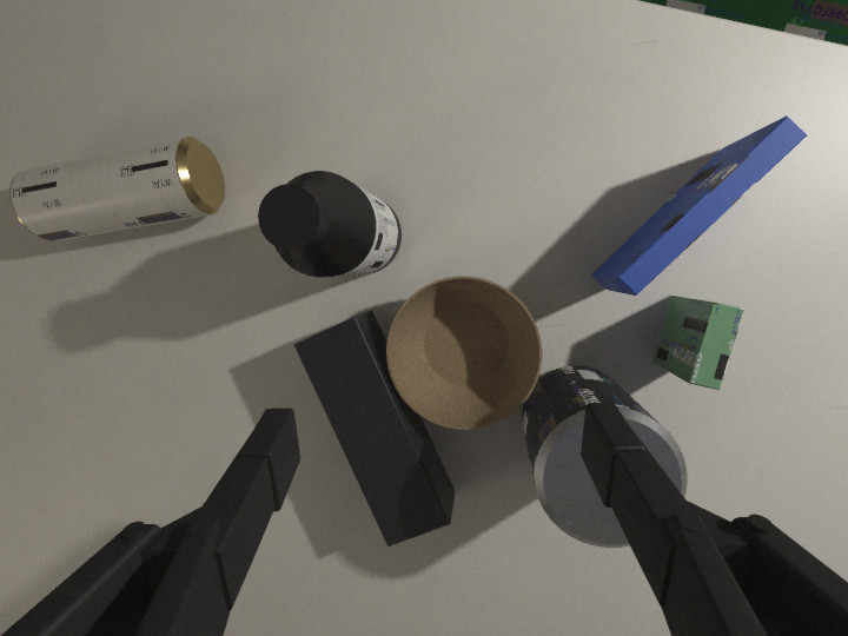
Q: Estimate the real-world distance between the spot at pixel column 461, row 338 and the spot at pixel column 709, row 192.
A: 17.5 cm
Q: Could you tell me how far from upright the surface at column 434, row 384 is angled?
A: 33°
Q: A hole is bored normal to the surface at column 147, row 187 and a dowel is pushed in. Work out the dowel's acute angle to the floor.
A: 73°
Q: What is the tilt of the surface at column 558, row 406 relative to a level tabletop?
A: 90°
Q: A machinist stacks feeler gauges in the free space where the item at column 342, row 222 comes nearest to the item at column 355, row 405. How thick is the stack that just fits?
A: 2.6 cm
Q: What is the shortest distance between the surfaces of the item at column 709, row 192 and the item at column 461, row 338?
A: 4.9 cm
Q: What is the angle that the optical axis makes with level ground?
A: 80°
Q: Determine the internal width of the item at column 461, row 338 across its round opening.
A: 9.6 cm
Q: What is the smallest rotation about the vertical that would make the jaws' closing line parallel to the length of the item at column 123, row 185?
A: 7°
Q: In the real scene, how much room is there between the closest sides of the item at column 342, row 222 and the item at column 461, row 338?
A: 3.1 cm
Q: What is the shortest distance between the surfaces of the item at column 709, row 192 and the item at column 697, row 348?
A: 3.3 cm
